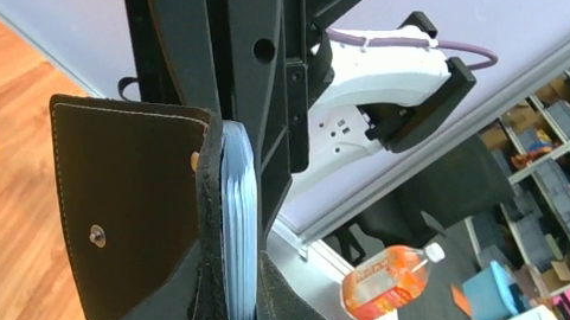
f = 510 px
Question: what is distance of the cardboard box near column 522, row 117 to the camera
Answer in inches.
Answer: 226.4 inches

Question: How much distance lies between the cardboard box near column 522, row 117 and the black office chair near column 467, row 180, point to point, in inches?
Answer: 154.2 inches

